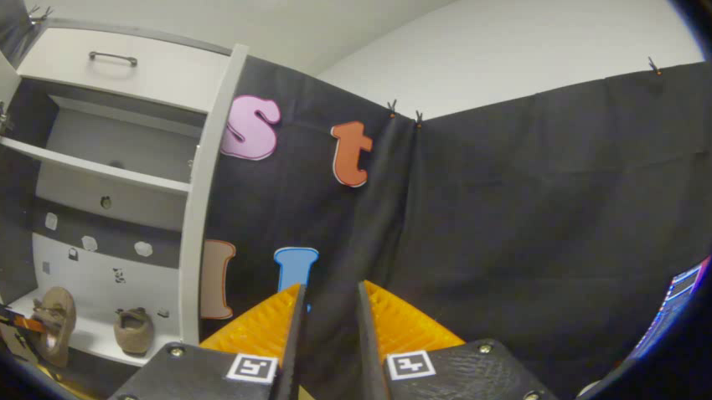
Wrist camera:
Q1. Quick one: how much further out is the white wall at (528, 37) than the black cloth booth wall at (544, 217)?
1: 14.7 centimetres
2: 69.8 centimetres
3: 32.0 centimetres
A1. 3: 32.0 centimetres

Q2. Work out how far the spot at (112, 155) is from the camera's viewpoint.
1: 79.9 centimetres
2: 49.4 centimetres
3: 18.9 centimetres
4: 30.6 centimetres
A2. 2: 49.4 centimetres

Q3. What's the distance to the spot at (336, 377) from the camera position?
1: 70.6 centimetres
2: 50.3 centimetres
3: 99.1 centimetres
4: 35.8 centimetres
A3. 3: 99.1 centimetres

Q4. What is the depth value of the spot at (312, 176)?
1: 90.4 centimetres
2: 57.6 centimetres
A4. 1: 90.4 centimetres

